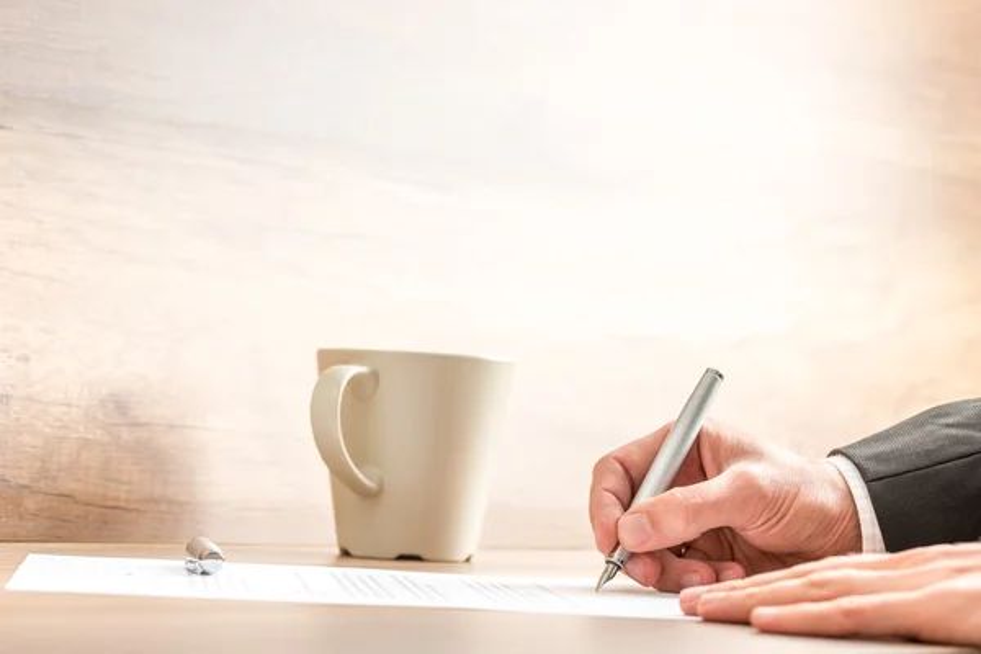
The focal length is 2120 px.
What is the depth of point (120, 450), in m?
1.130
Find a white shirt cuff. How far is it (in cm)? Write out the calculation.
Location: (860, 506)
Opposite edges: (841, 455), (880, 553)
Span in pixels = √((880 - 841)² + (553 - 455)²) = 105 px
Physical span ≈ 5.3 cm
Depth = focal length · physical span / span in pixels = 2120 · 5.3 / 105 = 107.0 cm
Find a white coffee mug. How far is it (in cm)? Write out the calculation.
Location: (409, 448)
Opposite edges: (407, 352), (411, 556)
Span in pixels = √((411 - 407)² + (556 - 352)²) = 204 px
Physical span ≈ 10.4 cm
Depth = focal length · physical span / span in pixels = 2120 · 10.4 / 204 = 108.1 cm
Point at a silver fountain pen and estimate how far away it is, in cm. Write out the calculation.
Location: (669, 458)
Opposite edges: (597, 591), (716, 370)
Span in pixels = √((716 - 597)² + (591 - 370)²) = 251 px
Physical span ≈ 12.3 cm
Depth = focal length · physical span / span in pixels = 2120 · 12.3 / 251 = 103.9 cm
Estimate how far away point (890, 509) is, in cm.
107.1
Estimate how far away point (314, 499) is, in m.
1.181
